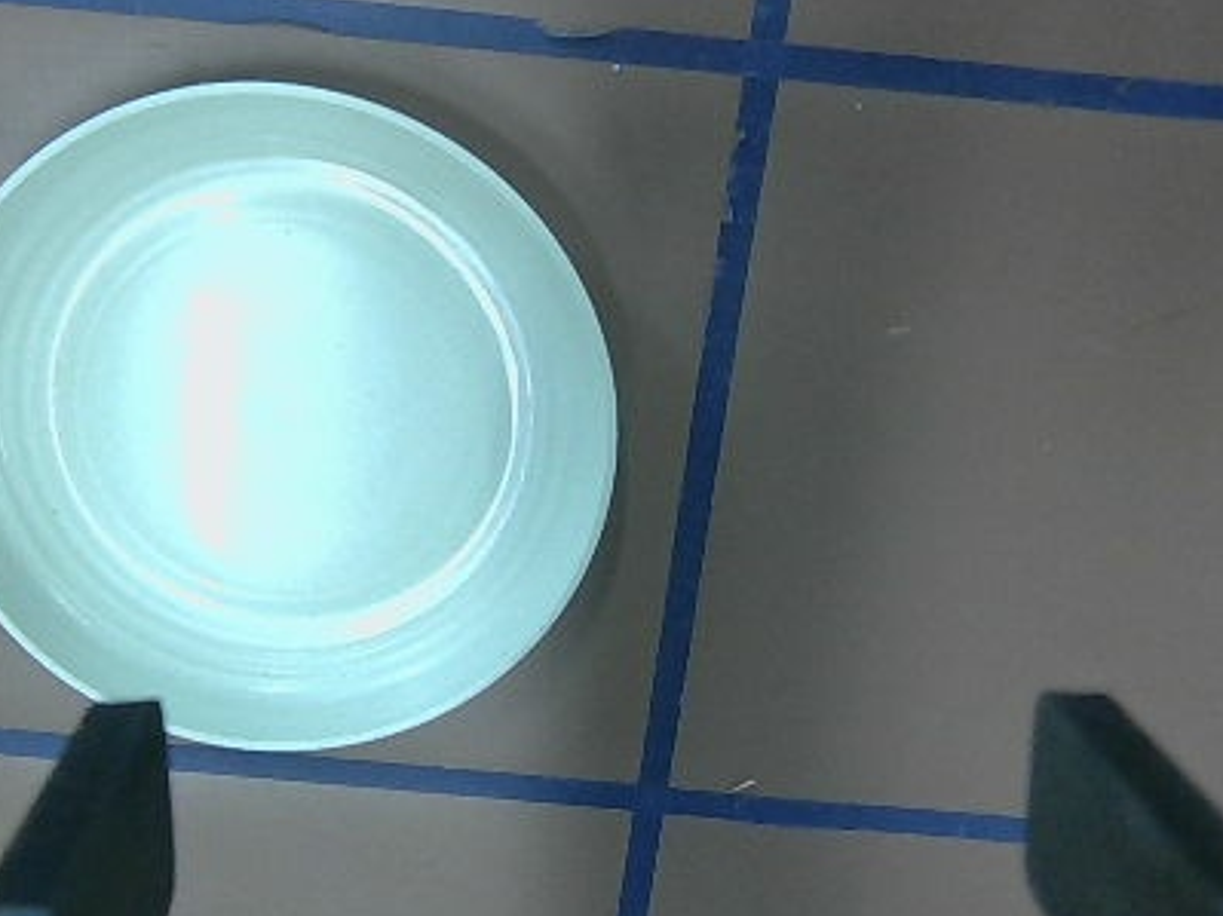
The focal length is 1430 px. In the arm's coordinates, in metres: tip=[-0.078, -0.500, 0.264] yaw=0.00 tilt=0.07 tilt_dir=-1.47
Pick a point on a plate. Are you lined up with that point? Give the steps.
Plate: at (268, 415)
Spot straight below the gripper: (548, 278)
Error right in the picture ~ -0.082 m
Error up in the picture ~ -0.043 m
Picture right, in the arm's axes = (cos(yaw), sin(yaw)) = (cos(0.00), sin(0.00)) = (1.000, 0.000)
Picture up, in the arm's axes = (-sin(yaw), cos(yaw)) = (0.000, 1.000)
Move = error right * picture right + error up * picture up = -0.082 * (1.000, 0.000) + (-0.043) * (0.000, 1.000) = (-0.082, -0.043) m
Goal = tip + move = (-0.078, -0.500) + (-0.082, -0.043) = (-0.160, -0.543) m
Length of the move = sqrt((-0.082)**2 + (-0.043)**2) = 0.093 m
Lined up (within 0.02 m)? 0.093 >= 0.02, so no
